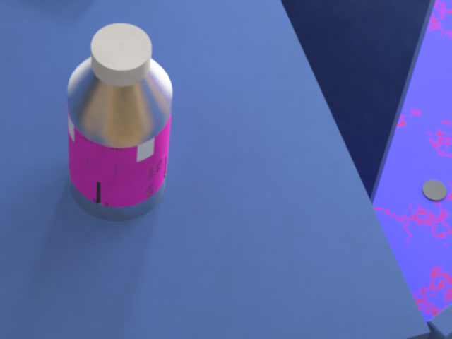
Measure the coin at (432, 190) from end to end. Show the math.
Physical size ≈ 2.3 cm
Edges: (422, 190), (446, 190)
Size in pixels = 446 - 422 = 24 px
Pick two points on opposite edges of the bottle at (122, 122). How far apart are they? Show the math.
Physical size ≈ 5.3 cm
Edges: (68, 122), (169, 122)
Size in pixels = 169 - 68 = 101 px
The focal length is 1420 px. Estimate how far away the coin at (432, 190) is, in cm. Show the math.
Depth = focal length * physical size / size in pixels = 1420 * 2.3 / 24 = 136.1 cm
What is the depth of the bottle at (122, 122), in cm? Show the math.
Depth = focal length * physical size / size in pixels = 1420 * 5.3 / 101 = 74.5 cm
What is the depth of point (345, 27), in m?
1.126
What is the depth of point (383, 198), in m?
1.343
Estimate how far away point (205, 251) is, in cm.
78.5
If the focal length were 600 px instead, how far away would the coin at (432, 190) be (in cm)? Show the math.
Depth = focal length * physical size / size in pixels = 600 * 2.3 / 24 = 57.5 cm
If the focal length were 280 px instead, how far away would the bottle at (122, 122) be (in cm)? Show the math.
Depth = focal length * physical size / size in pixels = 280 * 5.3 / 101 = 14.7 cm
